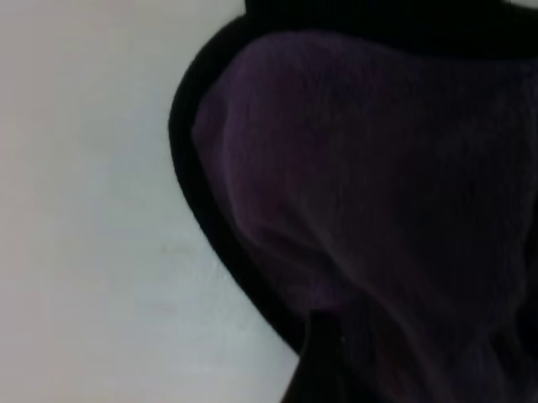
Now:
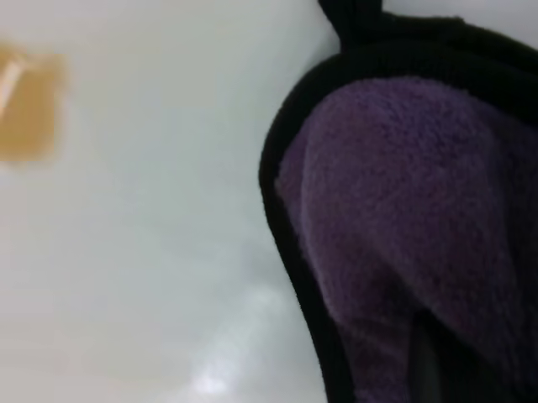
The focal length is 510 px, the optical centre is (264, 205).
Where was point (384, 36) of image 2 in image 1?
out of view
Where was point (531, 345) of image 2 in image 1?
on the gripper
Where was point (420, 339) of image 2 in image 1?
on the gripper
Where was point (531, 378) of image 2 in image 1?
on the gripper
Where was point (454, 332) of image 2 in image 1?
on the gripper
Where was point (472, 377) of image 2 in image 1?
on the gripper
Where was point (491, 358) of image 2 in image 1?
on the gripper
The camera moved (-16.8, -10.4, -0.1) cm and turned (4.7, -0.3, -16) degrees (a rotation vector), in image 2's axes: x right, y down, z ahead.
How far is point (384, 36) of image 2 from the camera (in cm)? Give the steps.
Match in image 1: out of view, so can't triangulate
Depth by eye ≈ 15.2 cm
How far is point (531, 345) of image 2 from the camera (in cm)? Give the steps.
Match in image 1: it moves with the camera, so can't triangulate
Depth by eye ≈ 10.8 cm
